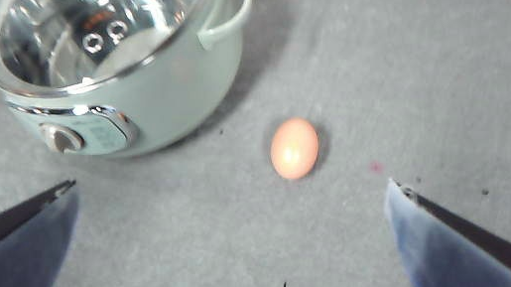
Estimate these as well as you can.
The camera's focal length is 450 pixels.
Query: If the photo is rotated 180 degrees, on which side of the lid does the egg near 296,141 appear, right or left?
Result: Left.
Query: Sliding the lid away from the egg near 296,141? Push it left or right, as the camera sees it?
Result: Left.
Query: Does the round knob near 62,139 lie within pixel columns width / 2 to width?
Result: No.
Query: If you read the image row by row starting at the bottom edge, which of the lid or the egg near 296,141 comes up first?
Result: The egg.
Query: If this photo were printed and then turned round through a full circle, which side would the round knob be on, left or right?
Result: Left.
